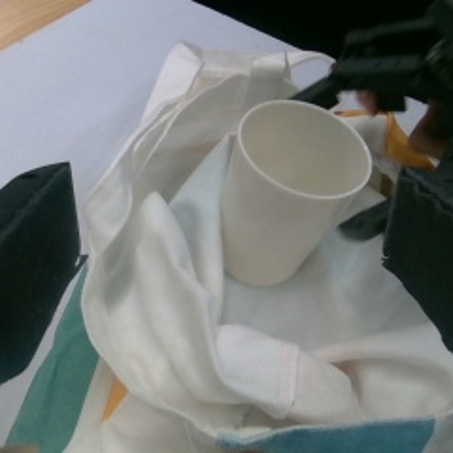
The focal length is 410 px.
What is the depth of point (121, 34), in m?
0.43
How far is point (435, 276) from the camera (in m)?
0.09
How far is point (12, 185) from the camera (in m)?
0.09
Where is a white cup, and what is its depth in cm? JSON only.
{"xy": [301, 161], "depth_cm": 25.1}
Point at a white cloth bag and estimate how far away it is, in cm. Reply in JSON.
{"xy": [304, 365], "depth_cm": 19.2}
